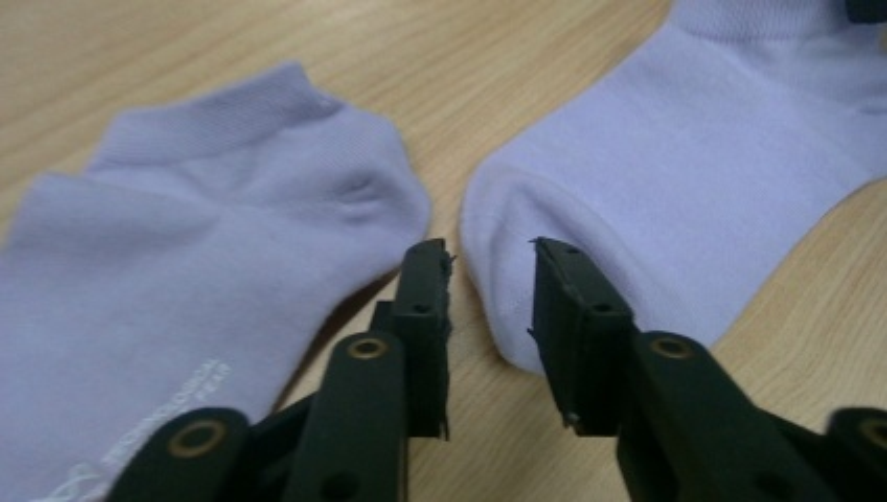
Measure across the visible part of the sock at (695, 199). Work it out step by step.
True size ≈ 8.2 cm
Edges: (599, 82), (763, 281)
Size in the image = √((763 - 599)² + (281 - 82)²) = 258 px
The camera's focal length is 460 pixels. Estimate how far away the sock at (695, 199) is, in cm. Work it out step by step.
Depth = focal length · true size / size in the image = 460 · 8.2 / 258 = 14.6 cm
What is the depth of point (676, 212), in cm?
14.3
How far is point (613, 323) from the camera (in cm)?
7.2
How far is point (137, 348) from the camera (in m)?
0.112
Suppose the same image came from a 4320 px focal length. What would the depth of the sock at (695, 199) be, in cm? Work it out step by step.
Depth = focal length · true size / size in the image = 4320 · 8.2 / 258 = 137.3 cm
